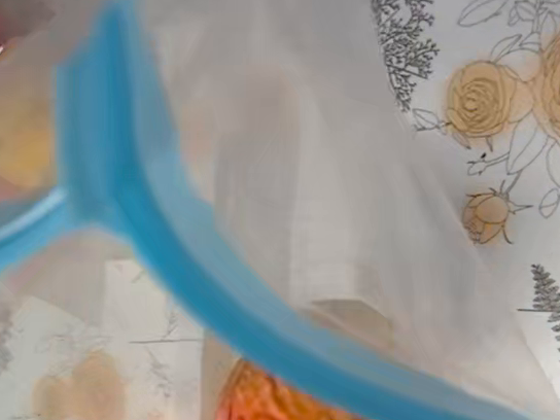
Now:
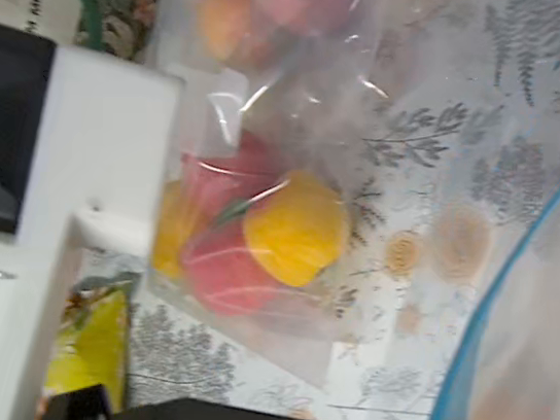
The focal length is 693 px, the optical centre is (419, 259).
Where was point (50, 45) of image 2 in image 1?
moved
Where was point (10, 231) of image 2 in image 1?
moved
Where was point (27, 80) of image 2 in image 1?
moved
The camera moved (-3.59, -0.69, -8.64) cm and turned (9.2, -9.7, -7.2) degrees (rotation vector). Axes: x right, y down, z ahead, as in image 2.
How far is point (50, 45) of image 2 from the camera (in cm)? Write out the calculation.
Match in image 1: it moved, so can't triangulate
Depth ~ 11.5 cm
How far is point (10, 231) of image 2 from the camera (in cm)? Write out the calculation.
Match in image 1: it moved, so can't triangulate
Depth ~ 11.6 cm
